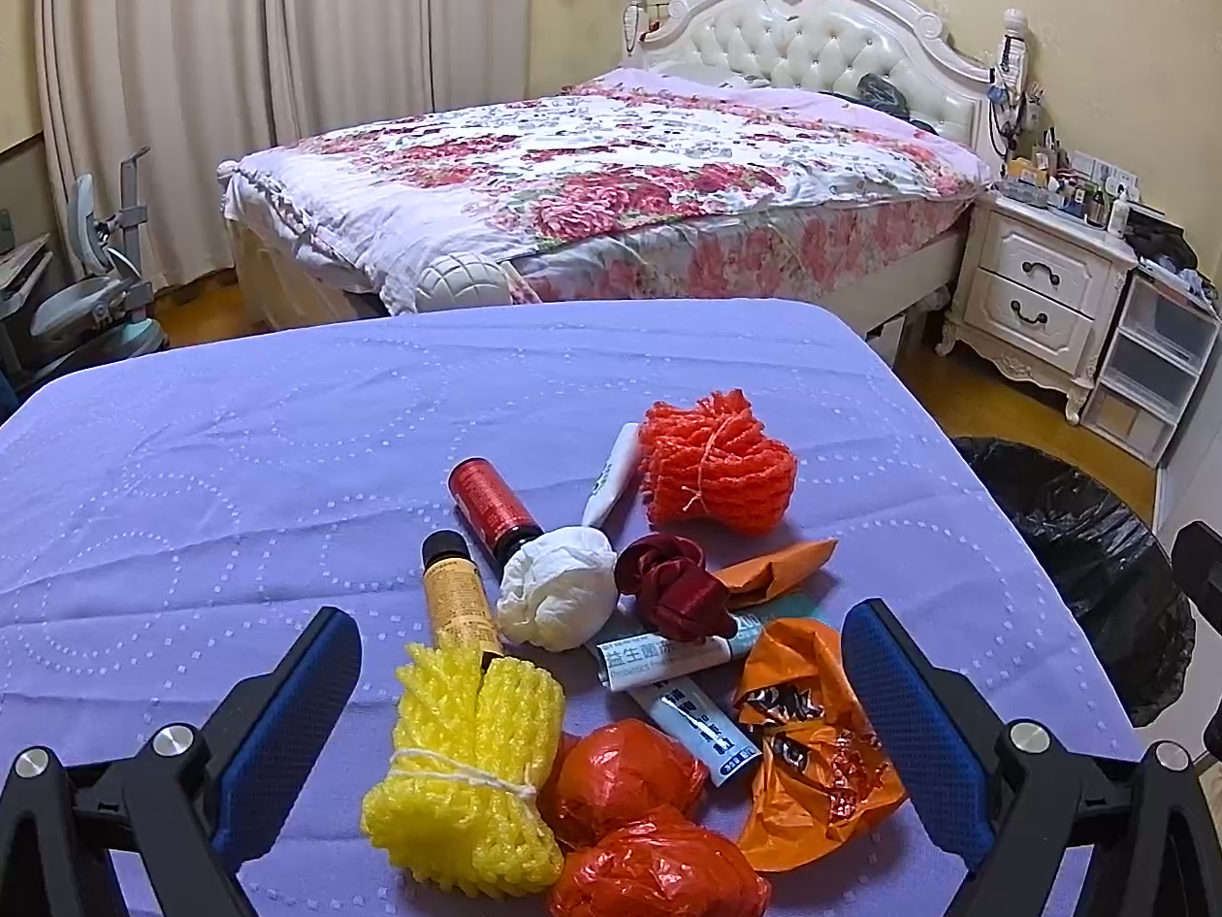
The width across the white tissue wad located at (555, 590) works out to 1.6 inches.
